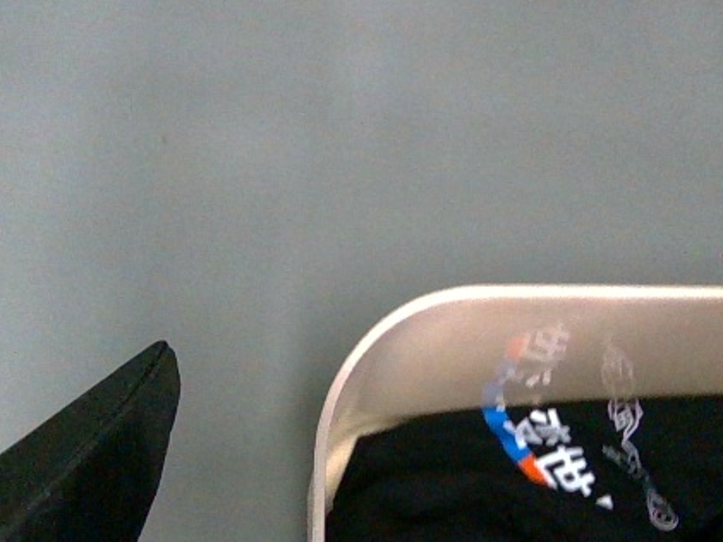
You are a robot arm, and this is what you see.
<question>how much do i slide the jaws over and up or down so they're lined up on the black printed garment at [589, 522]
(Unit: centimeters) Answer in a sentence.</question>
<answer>To point right at the black printed garment, I need to shift 10.4 cm to the right and 26.3 cm down.</answer>
